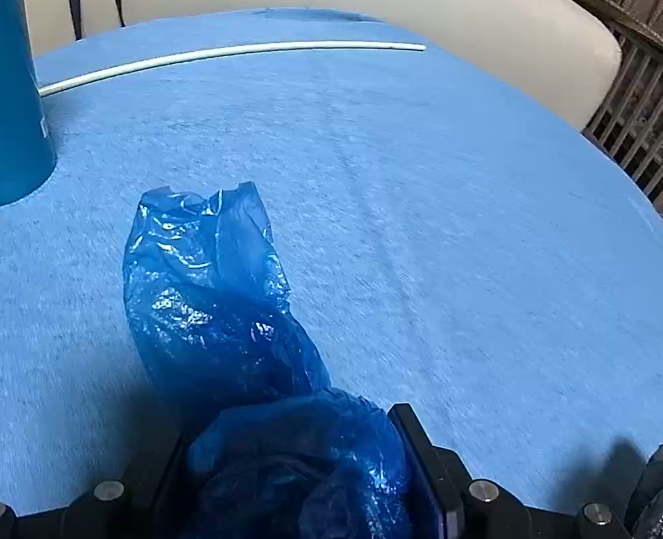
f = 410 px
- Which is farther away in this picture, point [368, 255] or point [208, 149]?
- Point [208, 149].
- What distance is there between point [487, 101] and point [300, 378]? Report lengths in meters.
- Roughly 0.437 m.
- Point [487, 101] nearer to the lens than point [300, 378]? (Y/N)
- N.
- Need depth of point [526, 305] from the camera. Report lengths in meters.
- Roughly 0.219 m.
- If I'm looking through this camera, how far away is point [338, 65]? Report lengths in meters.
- Roughly 0.389 m.
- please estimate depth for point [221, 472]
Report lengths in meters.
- Roughly 0.073 m.
